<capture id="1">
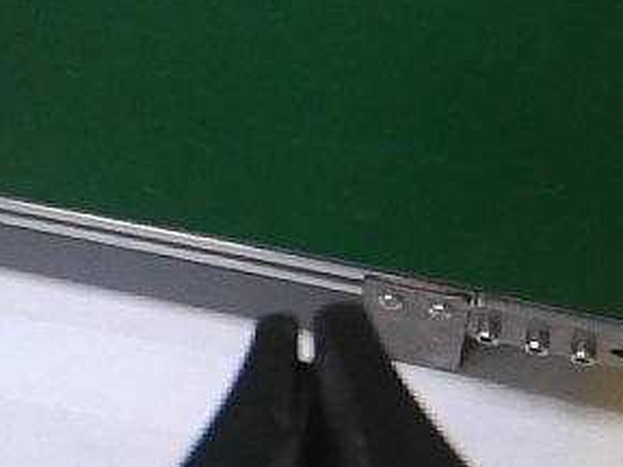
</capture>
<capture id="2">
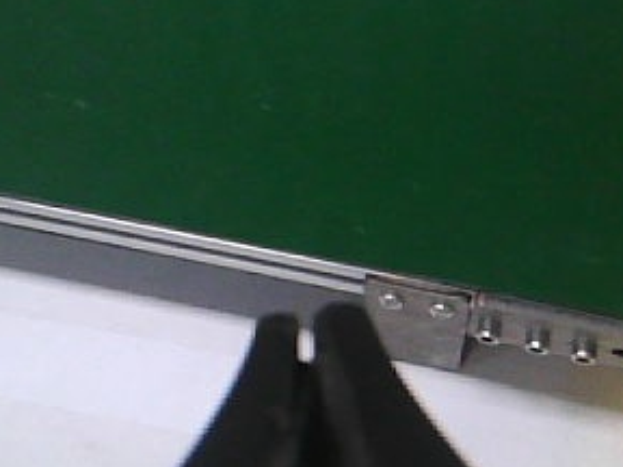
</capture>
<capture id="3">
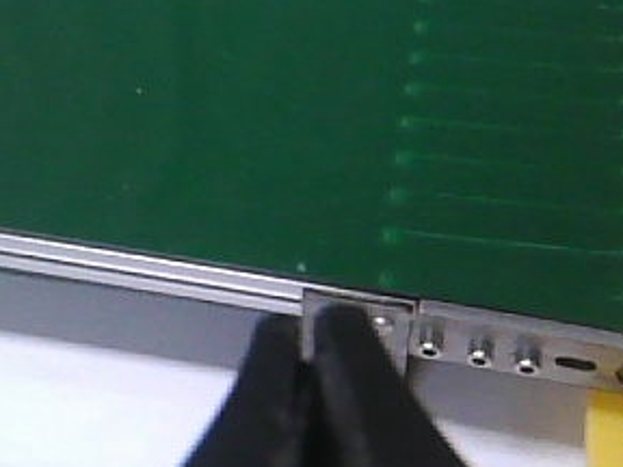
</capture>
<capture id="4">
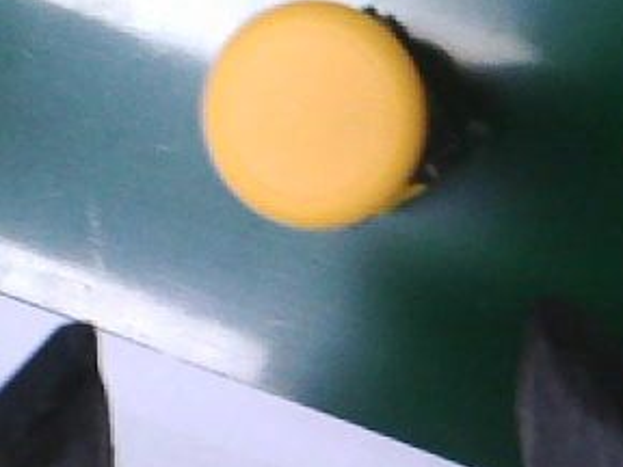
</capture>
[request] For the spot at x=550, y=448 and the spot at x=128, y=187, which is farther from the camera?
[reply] The spot at x=128, y=187
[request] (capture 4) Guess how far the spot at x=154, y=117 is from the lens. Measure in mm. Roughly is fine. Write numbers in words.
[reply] Two hundred fifty-eight millimetres
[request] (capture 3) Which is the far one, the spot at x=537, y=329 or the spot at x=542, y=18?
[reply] The spot at x=542, y=18
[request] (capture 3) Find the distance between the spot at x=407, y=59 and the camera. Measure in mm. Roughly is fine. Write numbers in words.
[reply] Three hundred sixty-four millimetres
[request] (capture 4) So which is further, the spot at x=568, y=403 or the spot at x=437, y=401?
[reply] The spot at x=437, y=401
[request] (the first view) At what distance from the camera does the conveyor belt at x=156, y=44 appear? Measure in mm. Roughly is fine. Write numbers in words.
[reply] Three hundred sixty-three millimetres
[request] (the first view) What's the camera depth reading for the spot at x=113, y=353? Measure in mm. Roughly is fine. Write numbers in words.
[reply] Three hundred ninety-four millimetres
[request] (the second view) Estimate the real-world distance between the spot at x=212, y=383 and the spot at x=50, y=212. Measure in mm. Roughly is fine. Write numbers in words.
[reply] Ninety millimetres
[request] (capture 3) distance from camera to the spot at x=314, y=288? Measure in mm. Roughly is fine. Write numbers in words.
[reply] Three hundred nineteen millimetres
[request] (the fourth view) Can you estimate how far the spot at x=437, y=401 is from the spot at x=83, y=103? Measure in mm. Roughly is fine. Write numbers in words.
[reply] One hundred eleven millimetres
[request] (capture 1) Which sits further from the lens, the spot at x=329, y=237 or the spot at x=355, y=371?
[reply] The spot at x=329, y=237
